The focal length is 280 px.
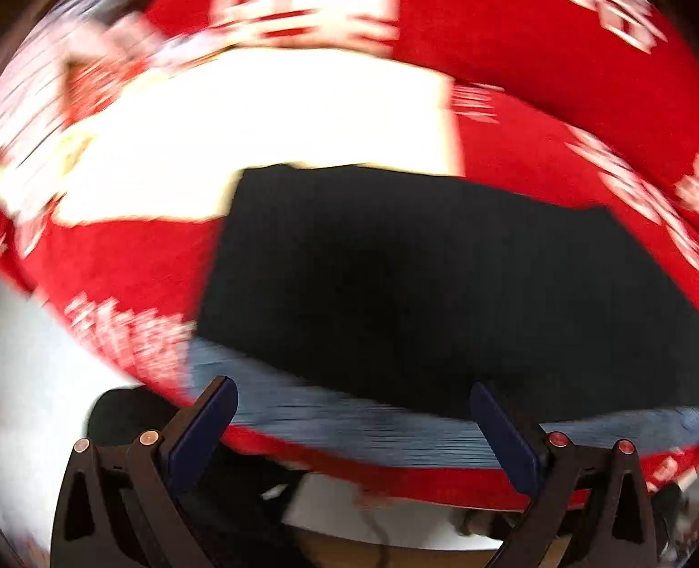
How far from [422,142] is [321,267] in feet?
0.583

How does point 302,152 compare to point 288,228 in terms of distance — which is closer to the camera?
point 288,228

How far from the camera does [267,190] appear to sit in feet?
0.642

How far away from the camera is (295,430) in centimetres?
15.3

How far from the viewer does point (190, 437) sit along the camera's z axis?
68mm

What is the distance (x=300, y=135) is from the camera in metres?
0.252

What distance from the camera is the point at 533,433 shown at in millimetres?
59

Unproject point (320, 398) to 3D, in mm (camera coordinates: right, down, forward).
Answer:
(-16, 65, 150)

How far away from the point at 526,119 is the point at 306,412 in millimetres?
451

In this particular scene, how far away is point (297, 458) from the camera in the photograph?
160 mm

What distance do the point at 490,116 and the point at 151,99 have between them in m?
0.497

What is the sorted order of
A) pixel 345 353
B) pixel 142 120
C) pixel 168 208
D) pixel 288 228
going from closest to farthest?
pixel 345 353, pixel 288 228, pixel 168 208, pixel 142 120

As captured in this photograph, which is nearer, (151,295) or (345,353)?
(345,353)

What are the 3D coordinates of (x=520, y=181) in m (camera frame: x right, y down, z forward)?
(0.165, -0.101, 0.222)

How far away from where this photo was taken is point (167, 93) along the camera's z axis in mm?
289

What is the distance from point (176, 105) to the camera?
275 millimetres

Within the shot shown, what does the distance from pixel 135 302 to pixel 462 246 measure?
259 millimetres

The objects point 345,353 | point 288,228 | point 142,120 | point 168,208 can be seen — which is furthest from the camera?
point 142,120

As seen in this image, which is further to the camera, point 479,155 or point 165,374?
point 479,155

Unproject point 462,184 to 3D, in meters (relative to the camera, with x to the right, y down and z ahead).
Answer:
(0.081, -0.072, 0.181)

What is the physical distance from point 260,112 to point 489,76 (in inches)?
13.57

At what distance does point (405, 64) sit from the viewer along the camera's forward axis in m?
0.338

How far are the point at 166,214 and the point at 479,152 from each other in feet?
1.012
